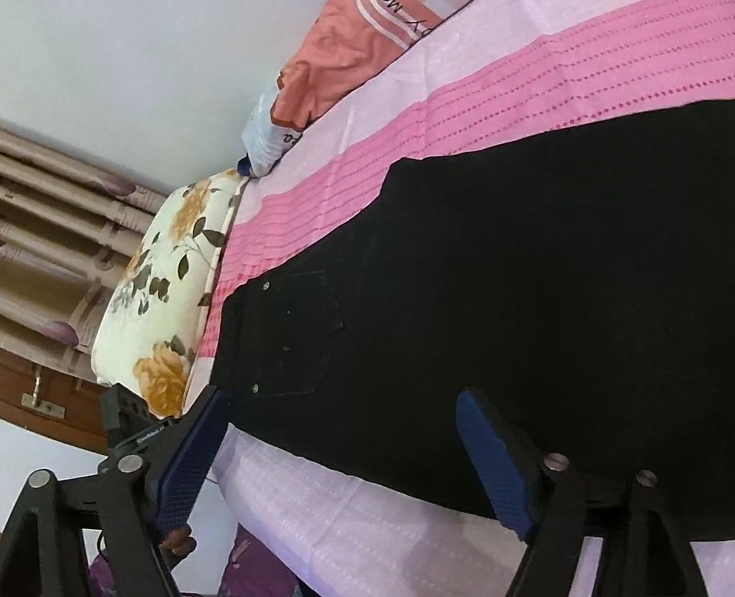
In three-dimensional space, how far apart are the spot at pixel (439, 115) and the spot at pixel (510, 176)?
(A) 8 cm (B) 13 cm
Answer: (B) 13 cm
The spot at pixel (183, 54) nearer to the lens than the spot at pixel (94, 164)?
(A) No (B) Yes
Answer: (B) Yes
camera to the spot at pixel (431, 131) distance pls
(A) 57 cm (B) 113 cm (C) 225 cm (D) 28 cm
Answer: (D) 28 cm
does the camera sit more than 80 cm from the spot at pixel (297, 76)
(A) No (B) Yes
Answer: (A) No
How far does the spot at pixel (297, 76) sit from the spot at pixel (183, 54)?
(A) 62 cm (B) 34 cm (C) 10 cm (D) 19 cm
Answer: (B) 34 cm
